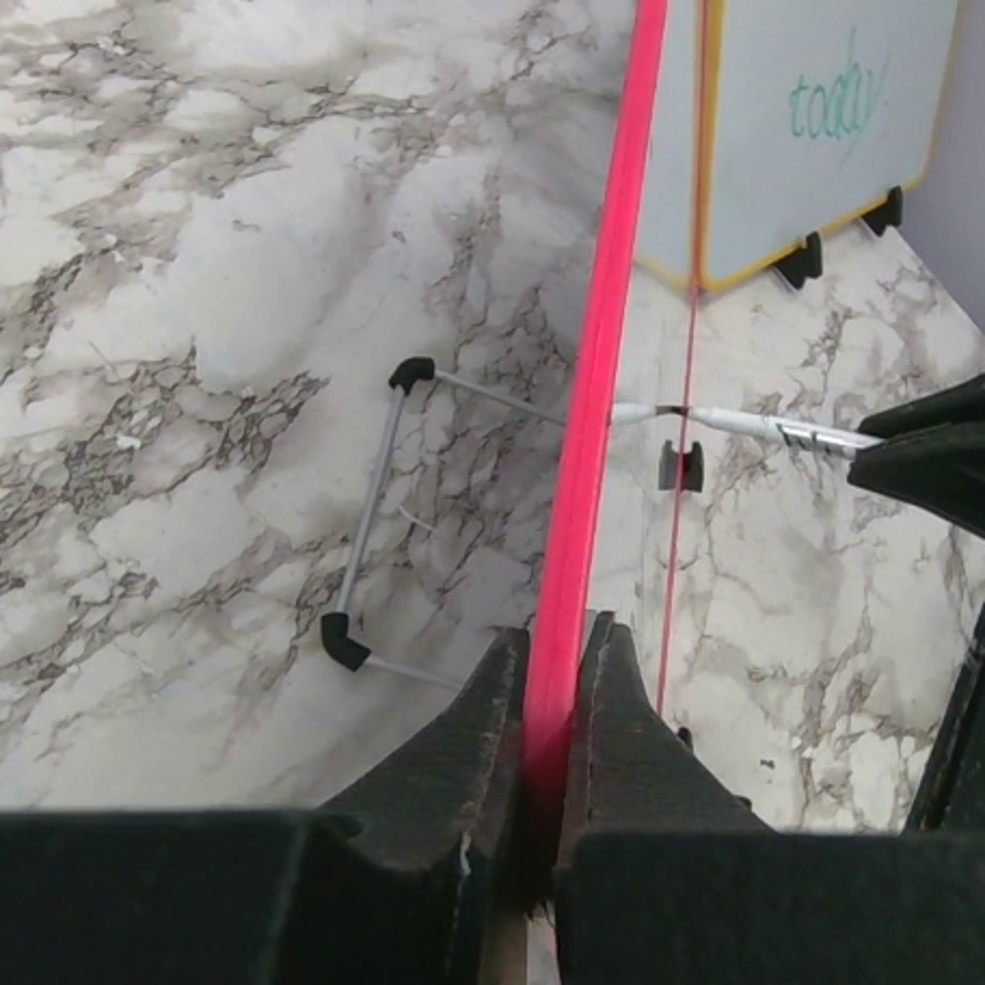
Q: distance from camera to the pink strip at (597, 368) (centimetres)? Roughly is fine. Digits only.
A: 13
